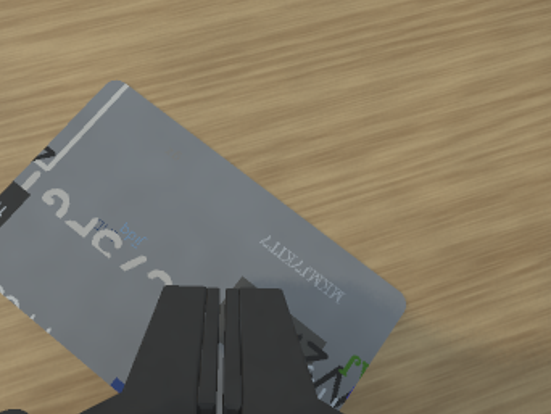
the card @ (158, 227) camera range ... 12 cm
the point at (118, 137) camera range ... 13 cm
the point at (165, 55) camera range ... 14 cm
